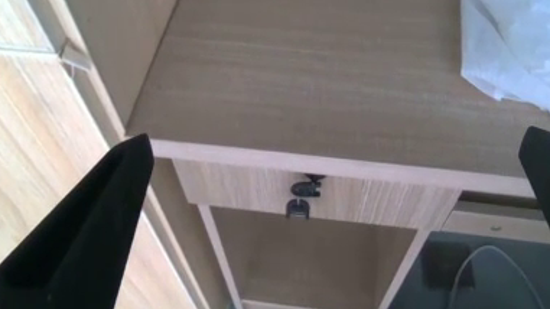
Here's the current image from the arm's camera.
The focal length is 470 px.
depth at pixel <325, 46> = 49 cm.
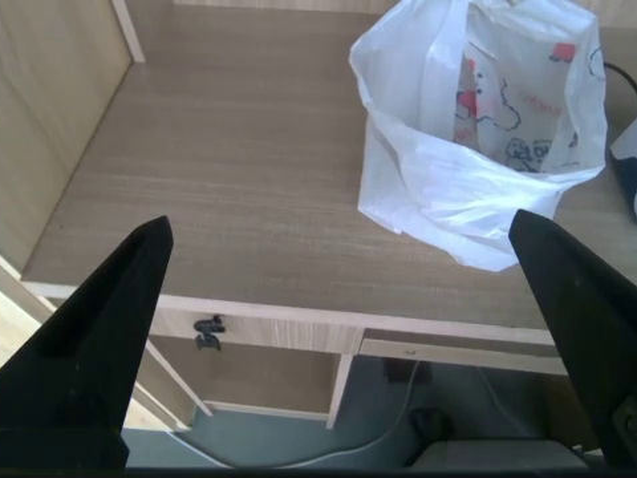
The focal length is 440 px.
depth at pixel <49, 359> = 8 cm.
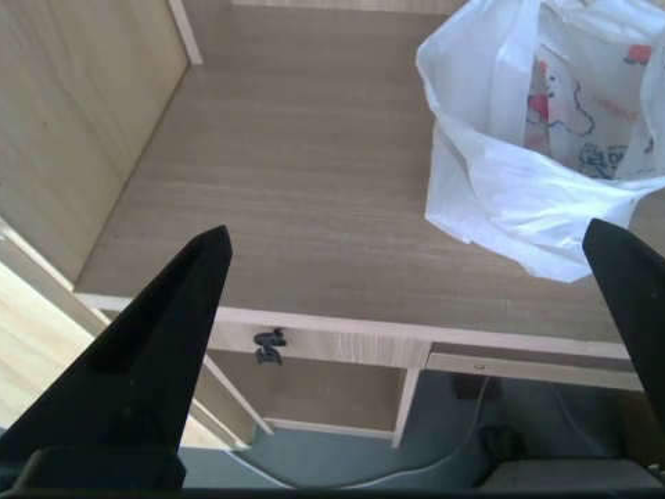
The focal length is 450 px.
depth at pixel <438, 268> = 39 cm.
